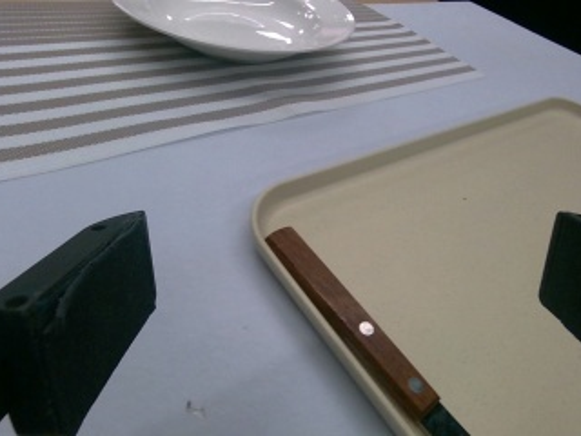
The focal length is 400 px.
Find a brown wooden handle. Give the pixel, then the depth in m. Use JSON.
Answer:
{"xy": [356, 326], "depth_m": 0.159}

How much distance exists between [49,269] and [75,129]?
0.663ft

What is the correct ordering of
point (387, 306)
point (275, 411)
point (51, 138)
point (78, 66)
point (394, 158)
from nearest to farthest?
point (275, 411) < point (387, 306) < point (51, 138) < point (394, 158) < point (78, 66)

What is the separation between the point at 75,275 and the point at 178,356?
9.8 centimetres

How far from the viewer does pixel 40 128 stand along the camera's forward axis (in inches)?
9.17

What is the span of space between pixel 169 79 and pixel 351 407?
0.841 feet

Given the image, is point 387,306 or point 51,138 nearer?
point 387,306

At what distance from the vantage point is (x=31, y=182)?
204 mm

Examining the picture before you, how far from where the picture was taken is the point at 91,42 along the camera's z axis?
0.317m

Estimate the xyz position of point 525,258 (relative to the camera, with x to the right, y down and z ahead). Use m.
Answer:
(0.136, 0.024, 0.222)

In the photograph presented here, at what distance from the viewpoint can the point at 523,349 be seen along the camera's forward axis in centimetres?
17.9

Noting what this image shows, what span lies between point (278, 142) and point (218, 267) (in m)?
0.112

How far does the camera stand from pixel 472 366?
0.555 feet

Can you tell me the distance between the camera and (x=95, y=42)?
0.318 meters

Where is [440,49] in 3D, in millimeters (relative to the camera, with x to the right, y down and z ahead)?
(176, -197, 453)

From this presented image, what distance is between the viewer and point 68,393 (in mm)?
62

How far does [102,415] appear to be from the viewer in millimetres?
135

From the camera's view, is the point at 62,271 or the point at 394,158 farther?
the point at 394,158
